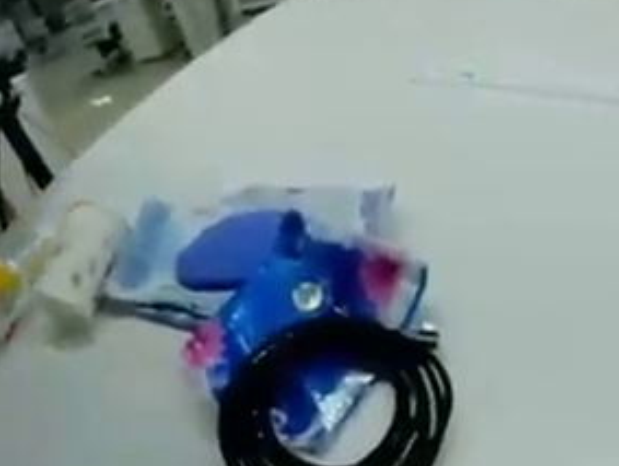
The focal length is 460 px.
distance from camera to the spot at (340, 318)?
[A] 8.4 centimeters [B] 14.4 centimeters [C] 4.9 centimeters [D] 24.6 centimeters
D
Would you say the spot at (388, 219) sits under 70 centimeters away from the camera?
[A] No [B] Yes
B
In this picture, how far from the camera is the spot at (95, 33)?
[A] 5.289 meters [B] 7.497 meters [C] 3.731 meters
C
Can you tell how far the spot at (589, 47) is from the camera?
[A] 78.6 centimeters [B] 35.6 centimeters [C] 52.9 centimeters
C
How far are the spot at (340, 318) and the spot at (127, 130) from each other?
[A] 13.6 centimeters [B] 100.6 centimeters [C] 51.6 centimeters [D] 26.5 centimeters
C
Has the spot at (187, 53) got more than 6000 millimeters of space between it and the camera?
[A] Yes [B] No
B
